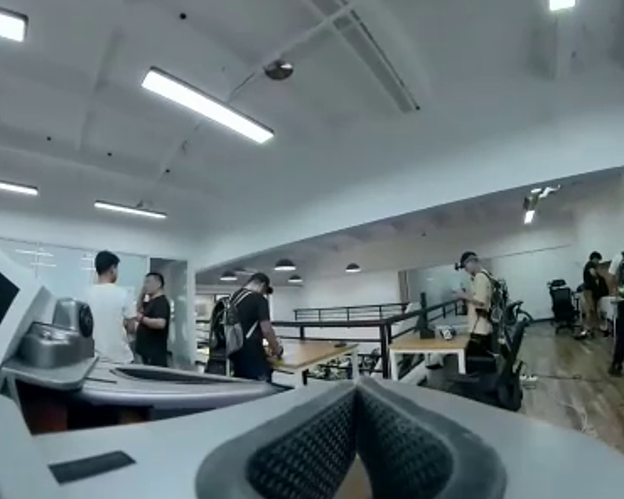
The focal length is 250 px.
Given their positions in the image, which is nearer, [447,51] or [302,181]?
[447,51]

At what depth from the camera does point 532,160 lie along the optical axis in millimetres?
1738

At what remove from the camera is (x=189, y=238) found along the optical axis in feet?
18.297

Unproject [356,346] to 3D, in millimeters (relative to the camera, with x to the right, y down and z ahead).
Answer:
(468, 1071, 2655)

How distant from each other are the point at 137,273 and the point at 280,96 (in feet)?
13.827

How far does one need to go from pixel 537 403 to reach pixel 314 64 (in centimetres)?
409.1

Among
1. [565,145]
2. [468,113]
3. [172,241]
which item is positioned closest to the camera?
[565,145]

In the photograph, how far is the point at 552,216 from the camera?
150.90 inches

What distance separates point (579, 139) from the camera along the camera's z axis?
1426 millimetres

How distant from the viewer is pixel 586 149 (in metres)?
1.384

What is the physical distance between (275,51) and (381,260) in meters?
4.004

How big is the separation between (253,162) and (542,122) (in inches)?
154.96

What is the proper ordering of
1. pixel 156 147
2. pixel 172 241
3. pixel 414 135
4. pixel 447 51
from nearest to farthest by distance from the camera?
pixel 447 51, pixel 414 135, pixel 156 147, pixel 172 241

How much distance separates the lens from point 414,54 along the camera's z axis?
196.0cm

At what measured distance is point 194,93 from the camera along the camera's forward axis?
5.679 feet

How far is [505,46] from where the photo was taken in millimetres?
1596

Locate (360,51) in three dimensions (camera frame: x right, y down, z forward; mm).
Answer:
(370, -1822, 1961)

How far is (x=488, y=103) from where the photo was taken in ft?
6.726

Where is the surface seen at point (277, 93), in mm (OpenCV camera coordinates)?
(-440, -1756, 2661)

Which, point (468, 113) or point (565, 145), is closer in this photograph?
point (565, 145)

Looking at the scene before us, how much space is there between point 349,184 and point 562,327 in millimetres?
5532

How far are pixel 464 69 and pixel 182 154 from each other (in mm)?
3943

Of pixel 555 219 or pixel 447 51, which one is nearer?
pixel 447 51
